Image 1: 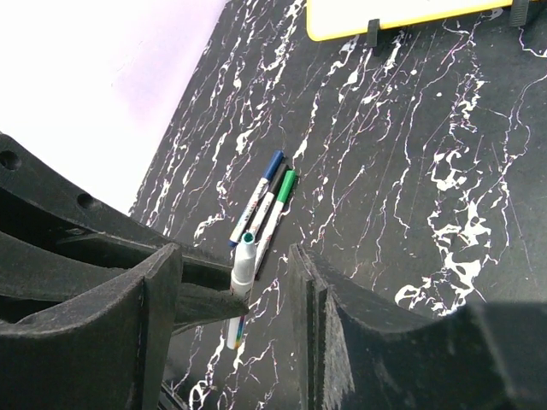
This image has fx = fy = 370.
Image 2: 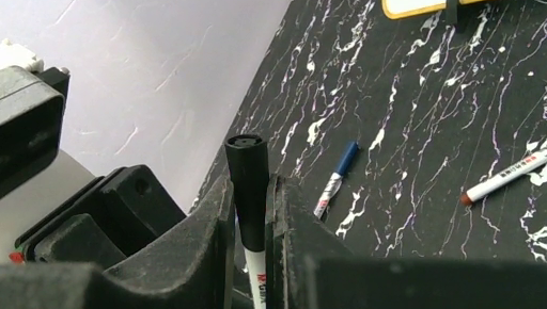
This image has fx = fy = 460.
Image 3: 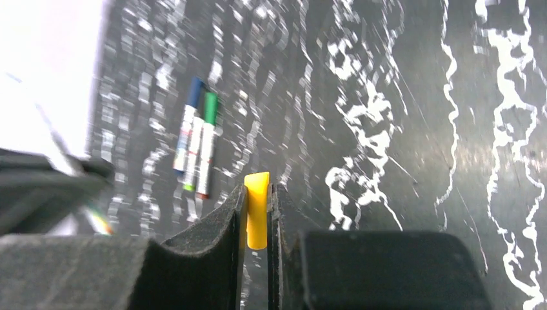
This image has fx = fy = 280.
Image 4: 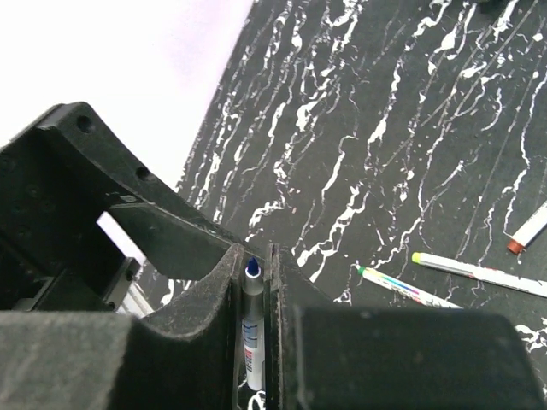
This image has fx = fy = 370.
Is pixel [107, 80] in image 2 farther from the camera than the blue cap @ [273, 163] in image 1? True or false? true
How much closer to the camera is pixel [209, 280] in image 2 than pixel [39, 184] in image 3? 9.8 centimetres
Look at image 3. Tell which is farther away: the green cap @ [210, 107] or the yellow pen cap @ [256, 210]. the green cap
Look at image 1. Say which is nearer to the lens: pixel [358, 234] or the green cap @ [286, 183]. pixel [358, 234]
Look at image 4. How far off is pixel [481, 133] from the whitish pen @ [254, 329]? ~29.3 centimetres
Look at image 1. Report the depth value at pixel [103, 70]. ~68.1 centimetres
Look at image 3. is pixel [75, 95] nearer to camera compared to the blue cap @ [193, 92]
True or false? false
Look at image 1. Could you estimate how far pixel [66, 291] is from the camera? ~13.0 centimetres
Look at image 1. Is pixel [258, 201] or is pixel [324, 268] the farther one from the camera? pixel [258, 201]
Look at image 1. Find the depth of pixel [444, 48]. ~40.4 centimetres
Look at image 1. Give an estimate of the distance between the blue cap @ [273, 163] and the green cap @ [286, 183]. ~4.4 centimetres
